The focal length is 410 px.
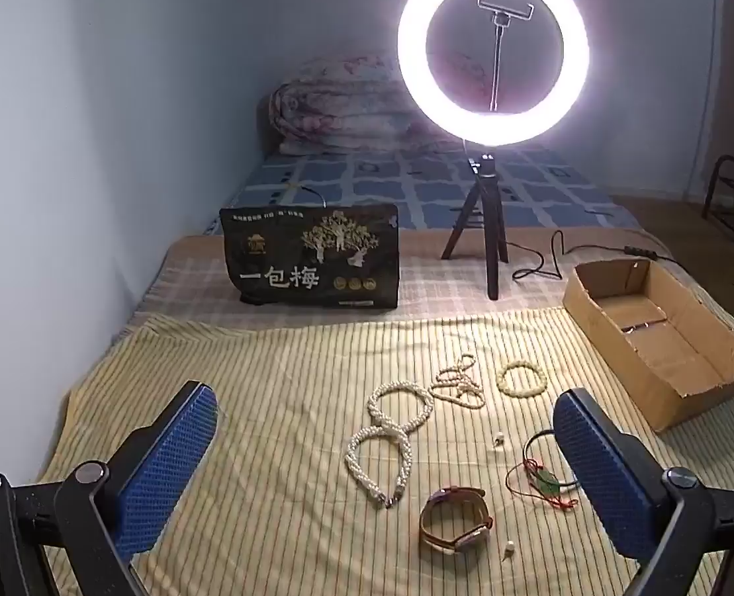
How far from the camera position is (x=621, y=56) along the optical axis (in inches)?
55.71

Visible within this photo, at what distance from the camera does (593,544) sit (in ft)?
0.879

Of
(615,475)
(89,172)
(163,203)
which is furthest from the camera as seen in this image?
(163,203)

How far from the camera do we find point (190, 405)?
98 mm

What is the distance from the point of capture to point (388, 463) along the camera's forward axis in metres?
0.364

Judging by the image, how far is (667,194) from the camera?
180.0cm

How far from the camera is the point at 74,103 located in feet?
1.233

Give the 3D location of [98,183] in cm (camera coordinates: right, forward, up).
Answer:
(-37.3, 46.0, 15.1)

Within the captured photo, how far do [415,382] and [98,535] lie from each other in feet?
1.359

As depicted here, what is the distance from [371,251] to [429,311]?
0.115 metres

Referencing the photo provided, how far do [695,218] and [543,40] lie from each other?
191.0 cm

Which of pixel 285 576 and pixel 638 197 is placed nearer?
pixel 285 576

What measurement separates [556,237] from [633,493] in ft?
2.454

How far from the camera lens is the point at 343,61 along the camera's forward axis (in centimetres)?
110.3

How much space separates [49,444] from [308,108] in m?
1.132

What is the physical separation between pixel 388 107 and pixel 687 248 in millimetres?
1390

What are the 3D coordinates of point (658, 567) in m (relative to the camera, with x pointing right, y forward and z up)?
(0.046, 0.042, -0.045)

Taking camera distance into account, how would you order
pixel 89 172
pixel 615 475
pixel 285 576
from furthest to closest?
pixel 89 172 → pixel 285 576 → pixel 615 475

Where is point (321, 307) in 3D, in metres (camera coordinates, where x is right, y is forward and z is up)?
(-0.063, 0.567, -0.014)

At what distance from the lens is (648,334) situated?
0.468 metres

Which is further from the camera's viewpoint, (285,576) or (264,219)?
(264,219)

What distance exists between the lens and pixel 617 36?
1.355 m

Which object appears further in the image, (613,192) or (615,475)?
(613,192)
